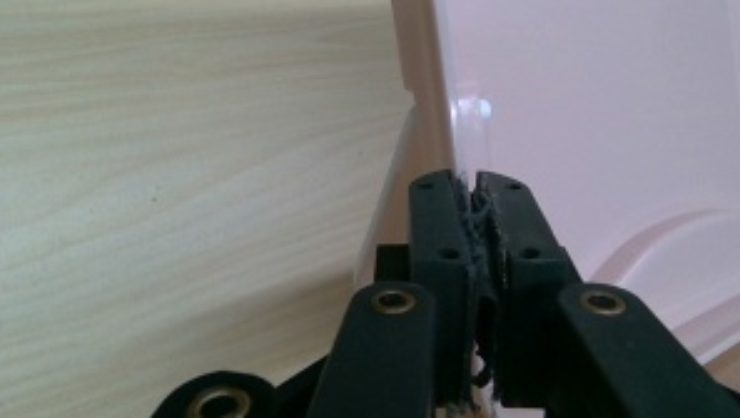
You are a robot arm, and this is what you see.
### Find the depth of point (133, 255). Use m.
About 0.226 meters.

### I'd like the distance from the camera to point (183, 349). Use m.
Approximately 0.219 meters.

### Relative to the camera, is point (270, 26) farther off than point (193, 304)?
Yes

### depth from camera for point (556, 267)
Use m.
Looks like 0.079 meters.

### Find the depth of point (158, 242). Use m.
The camera is 0.232 meters from point (158, 242).

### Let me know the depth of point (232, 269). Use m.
Roughly 0.237 meters from the viewpoint.

